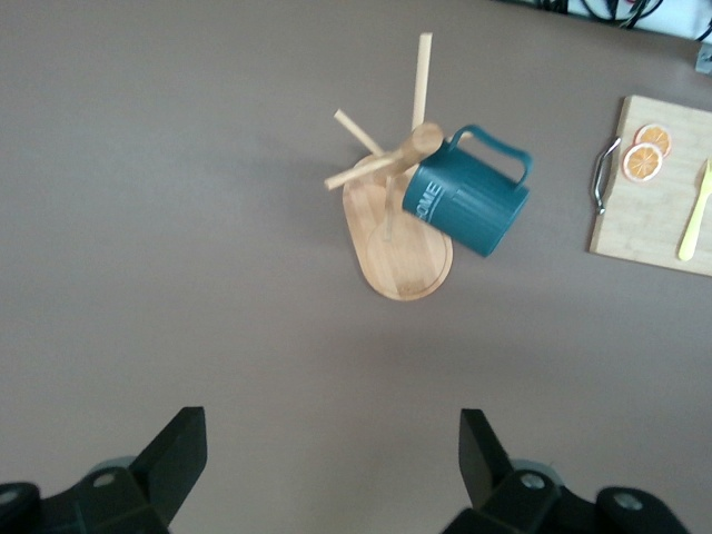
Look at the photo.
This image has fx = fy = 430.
nearer to lens (the surface at (174, 497) / the surface at (610, 453)) = surface at (174, 497)
the surface at (476, 245)/the surface at (587, 368) closer to camera = surface at (476, 245)
measured depth of the surface at (196, 174) (centimeters) = 60
